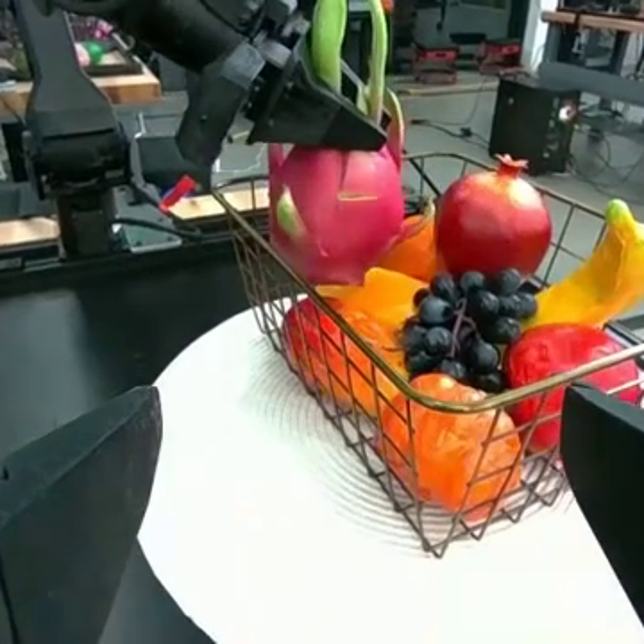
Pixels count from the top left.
To carry something from the banana at (612, 269) over to the pink dragon fruit at (335, 204), which direction in the camera image does the arm travel, left or right? -> left
From the camera, which is not to the right of the other, the banana at (612, 269) or the pink dragon fruit at (335, 204)? -> the pink dragon fruit
